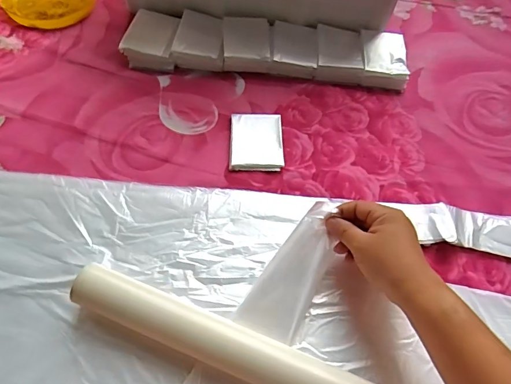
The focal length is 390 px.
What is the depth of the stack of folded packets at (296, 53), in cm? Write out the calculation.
Edge pixels: (293, 24), (293, 76)
Real span ≈ 7.5 cm
Apparent span = 76 − 24 = 52 px
Distance = focal length × real span ÷ apparent span = 390 × 7.5 ÷ 52 = 56.2 cm
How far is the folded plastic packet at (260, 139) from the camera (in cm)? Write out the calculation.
Edge pixels: (256, 114), (256, 170)
Real span ≈ 7.1 cm
Apparent span = 170 − 114 = 56 px
Distance = focal length × real span ÷ apparent span = 390 × 7.1 ÷ 56 = 49.4 cm
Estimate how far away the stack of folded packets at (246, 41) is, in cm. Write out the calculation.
Edge pixels: (246, 17), (246, 72)
Real span ≈ 7.8 cm
Apparent span = 72 − 17 = 55 px
Distance = focal length × real span ÷ apparent span = 390 × 7.8 ÷ 55 = 55.3 cm
